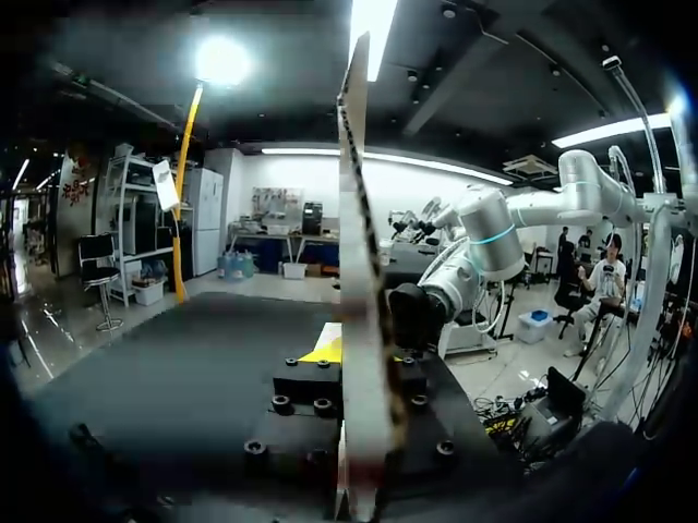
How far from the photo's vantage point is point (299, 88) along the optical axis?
2957mm

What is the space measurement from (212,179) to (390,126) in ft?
12.55

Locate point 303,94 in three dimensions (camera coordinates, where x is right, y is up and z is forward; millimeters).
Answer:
(-793, 2727, 3136)

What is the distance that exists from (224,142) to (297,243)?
293.0cm

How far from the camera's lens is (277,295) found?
3.05 metres

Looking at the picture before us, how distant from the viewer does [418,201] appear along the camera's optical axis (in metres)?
4.96

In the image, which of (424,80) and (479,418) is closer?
(479,418)

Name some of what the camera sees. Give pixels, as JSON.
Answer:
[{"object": "panel", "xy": [360, 218]}]

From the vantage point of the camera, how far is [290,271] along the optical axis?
4042mm

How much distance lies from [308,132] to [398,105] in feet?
6.58

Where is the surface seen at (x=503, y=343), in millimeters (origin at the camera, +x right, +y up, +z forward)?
(1515, -877, 1804)

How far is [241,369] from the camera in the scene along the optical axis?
0.32 m

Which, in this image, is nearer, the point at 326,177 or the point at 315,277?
the point at 315,277

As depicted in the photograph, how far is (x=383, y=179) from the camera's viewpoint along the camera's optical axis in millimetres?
4879

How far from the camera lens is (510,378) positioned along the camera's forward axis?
4.110 feet

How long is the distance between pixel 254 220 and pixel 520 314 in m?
5.24

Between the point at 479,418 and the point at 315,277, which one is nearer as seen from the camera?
the point at 479,418

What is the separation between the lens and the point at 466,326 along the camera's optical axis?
157.4 centimetres
